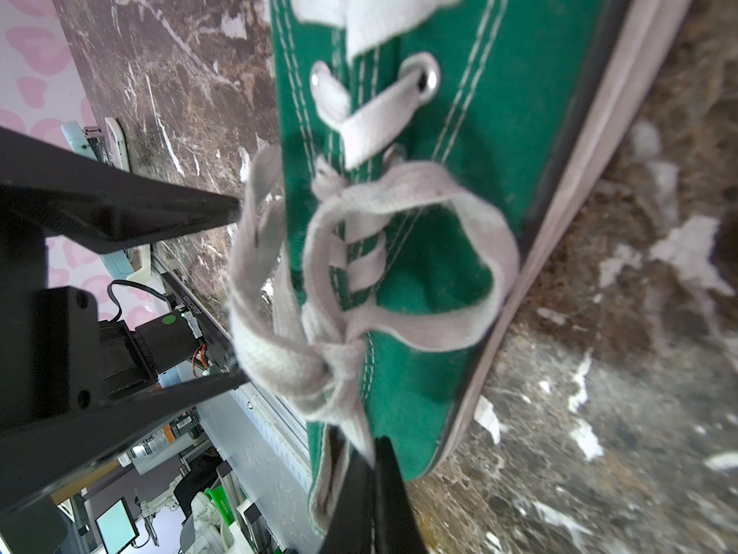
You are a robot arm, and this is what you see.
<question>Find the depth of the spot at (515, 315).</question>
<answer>About 10.6 cm</answer>
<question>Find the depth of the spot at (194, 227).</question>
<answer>About 14.3 cm</answer>
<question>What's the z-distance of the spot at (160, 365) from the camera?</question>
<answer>About 37.7 cm</answer>
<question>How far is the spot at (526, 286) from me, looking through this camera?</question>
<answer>About 8.1 cm</answer>
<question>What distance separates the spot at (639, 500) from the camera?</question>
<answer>About 9.9 cm</answer>
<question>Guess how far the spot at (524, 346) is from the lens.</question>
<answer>About 10.8 cm</answer>
